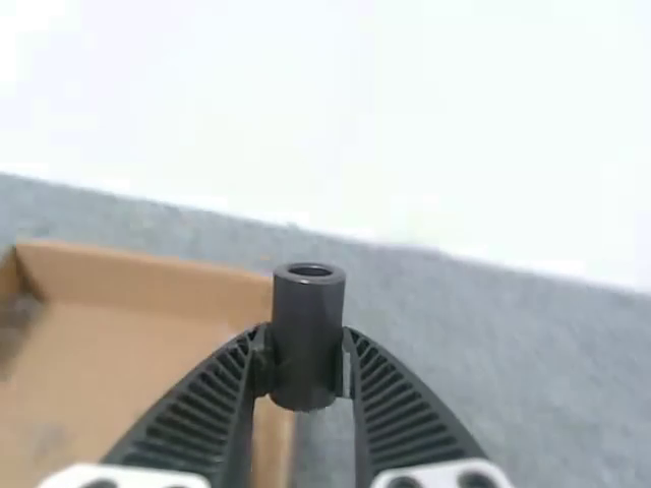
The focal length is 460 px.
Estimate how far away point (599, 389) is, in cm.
31.2
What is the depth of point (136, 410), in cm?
24.5
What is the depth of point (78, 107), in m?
0.354
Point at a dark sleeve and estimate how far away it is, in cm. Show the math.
Location: (309, 315)
Edges: (271, 336), (343, 337)
Apparent size = √((343 - 271)² + (337 - 336)²) = 72 px
True size ≈ 1.8 cm
Distance = focal length · true size / apparent size = 460 · 1.8 / 72 = 11.5 cm
